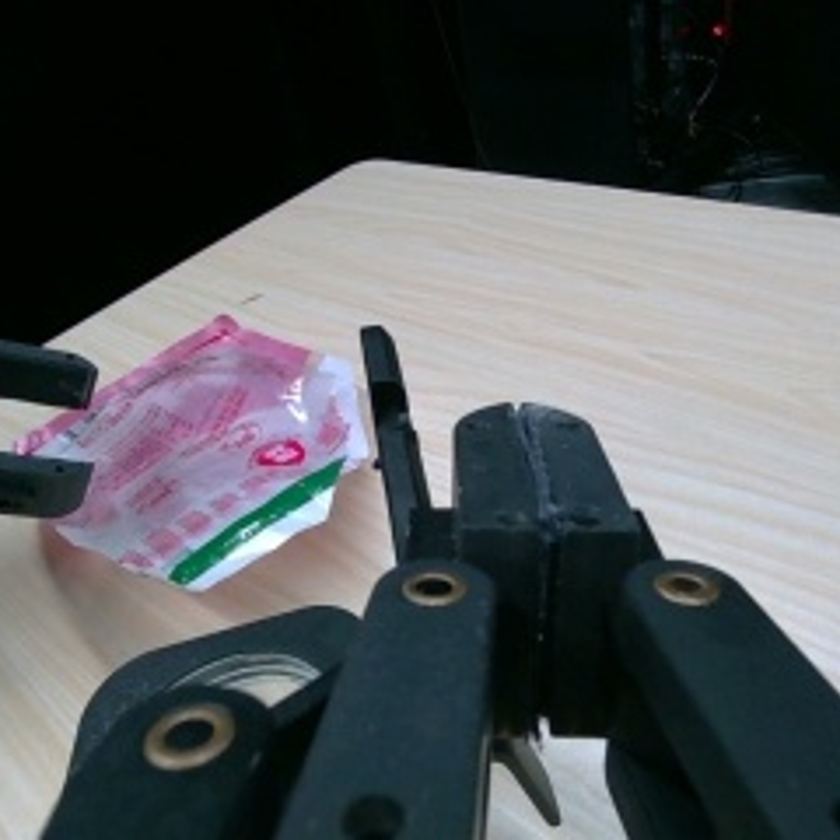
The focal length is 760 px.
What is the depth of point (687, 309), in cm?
40.8
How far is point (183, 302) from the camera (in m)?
0.536
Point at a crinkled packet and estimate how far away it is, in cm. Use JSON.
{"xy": [218, 435], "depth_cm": 34.0}
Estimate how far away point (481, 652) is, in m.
0.064
